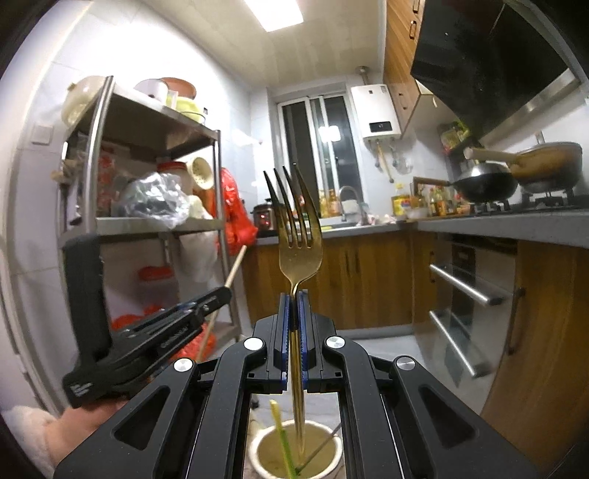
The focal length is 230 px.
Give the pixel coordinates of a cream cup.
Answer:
(258, 453)

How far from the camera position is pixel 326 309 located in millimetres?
1498

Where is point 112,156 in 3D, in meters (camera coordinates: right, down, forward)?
(-0.587, -0.281, 0.510)

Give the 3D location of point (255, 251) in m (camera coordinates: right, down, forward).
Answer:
(-0.282, 0.058, 1.606)

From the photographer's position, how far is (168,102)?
573mm

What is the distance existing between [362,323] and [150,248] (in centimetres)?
134.9

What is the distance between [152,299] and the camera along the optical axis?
74.8cm

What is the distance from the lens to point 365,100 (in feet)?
5.44

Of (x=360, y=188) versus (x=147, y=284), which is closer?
(x=147, y=284)

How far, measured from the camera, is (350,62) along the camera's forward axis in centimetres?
162.8

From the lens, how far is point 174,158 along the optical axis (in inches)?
37.29

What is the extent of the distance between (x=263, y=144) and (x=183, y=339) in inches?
83.67

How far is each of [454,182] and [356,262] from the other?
2.632 ft

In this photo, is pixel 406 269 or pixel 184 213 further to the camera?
pixel 406 269

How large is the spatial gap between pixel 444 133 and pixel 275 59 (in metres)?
1.58

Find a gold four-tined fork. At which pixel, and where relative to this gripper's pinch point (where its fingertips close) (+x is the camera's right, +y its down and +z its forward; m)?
(296, 236), offset (0.000, -0.042, 0.025)

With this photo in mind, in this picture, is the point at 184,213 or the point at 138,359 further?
the point at 184,213

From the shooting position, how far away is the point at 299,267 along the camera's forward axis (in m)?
0.14

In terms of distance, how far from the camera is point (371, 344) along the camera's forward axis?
135.3 centimetres
